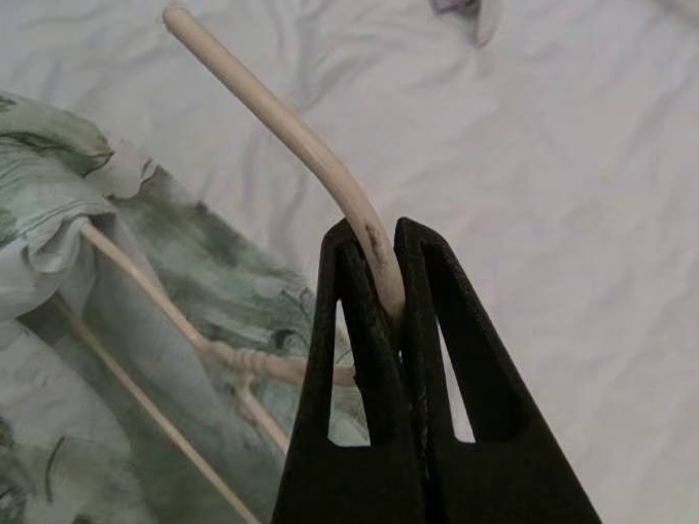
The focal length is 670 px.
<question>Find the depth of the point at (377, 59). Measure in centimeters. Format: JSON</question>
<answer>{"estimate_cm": 62.8}</answer>
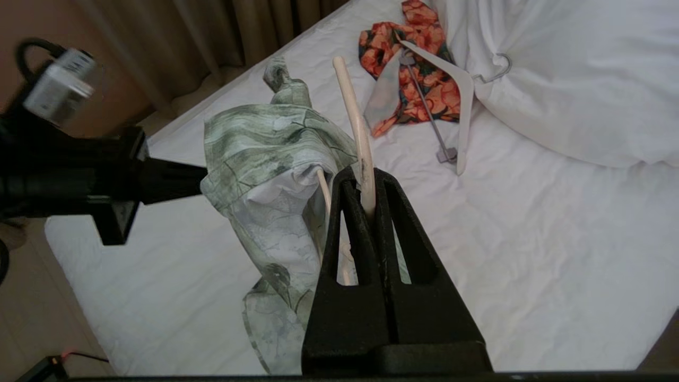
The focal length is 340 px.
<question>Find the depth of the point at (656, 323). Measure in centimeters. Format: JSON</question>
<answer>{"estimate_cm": 69.4}</answer>
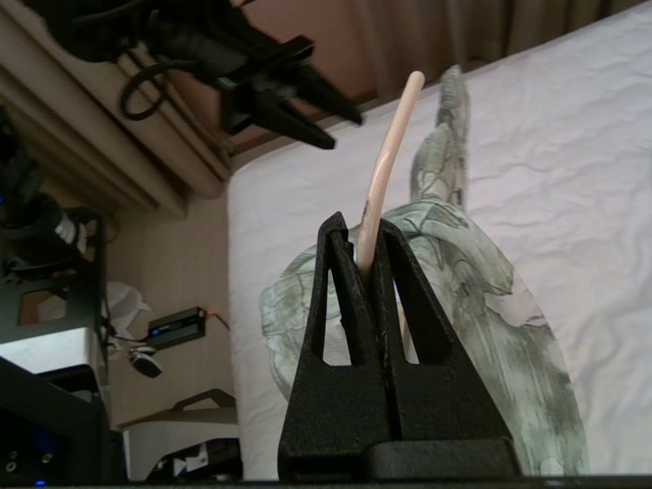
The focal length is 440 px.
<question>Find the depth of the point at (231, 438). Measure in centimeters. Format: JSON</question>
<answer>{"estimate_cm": 109.3}</answer>
